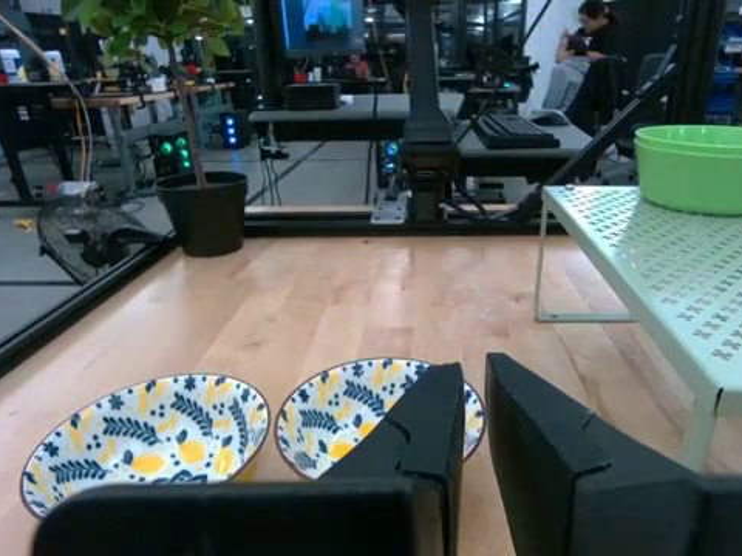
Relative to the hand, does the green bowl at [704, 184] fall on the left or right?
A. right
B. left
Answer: A
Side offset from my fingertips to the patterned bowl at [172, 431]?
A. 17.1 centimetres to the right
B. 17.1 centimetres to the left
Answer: B
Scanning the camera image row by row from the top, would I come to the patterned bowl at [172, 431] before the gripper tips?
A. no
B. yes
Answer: A
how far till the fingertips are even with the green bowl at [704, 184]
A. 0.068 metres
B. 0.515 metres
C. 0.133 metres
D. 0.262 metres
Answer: D
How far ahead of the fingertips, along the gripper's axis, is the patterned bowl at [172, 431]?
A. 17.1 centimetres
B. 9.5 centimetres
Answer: A
